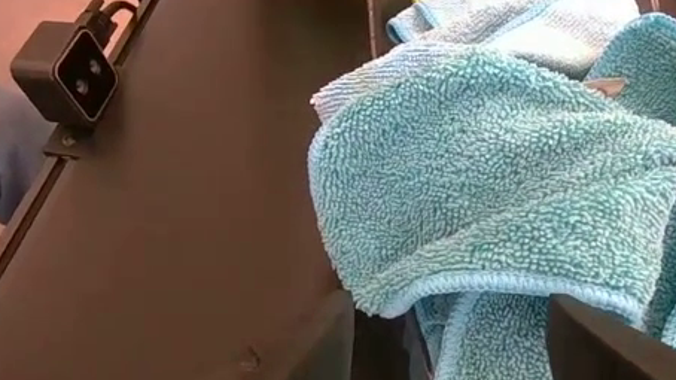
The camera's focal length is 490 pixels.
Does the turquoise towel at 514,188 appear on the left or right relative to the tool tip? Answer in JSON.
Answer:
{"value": "right"}
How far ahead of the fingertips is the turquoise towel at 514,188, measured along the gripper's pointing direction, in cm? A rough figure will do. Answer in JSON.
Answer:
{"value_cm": 6}
